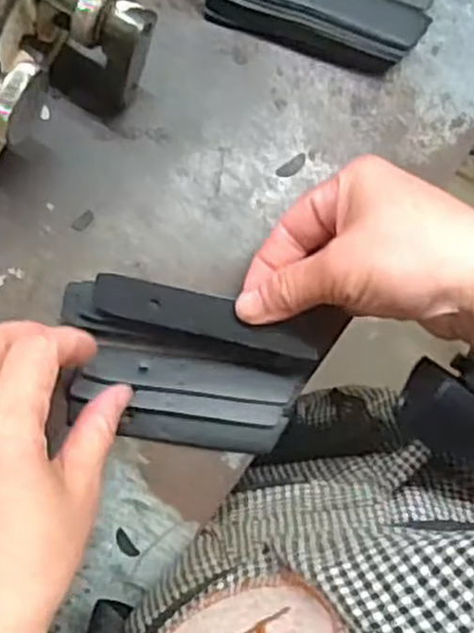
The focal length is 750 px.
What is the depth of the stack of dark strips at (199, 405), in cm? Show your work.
Opposite edges: (71, 381), (287, 418)
Physical span ≈ 10.6 cm
Span in pixels = sqrt((287 - 71)^2 + (418 - 381)^2) = 219 px
Depth = focal length * physical span / span in pixels = 750 * 10.6 / 219 = 36.3 cm
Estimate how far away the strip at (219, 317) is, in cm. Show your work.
Opposite edges: (92, 296), (316, 347)
Physical span ≈ 10.5 cm
Span in pixels = sqrt((316 - 92)^2 + (347 - 296)^2) = 230 px
Depth = focal length * physical span / span in pixels = 750 * 10.5 / 230 = 34.2 cm
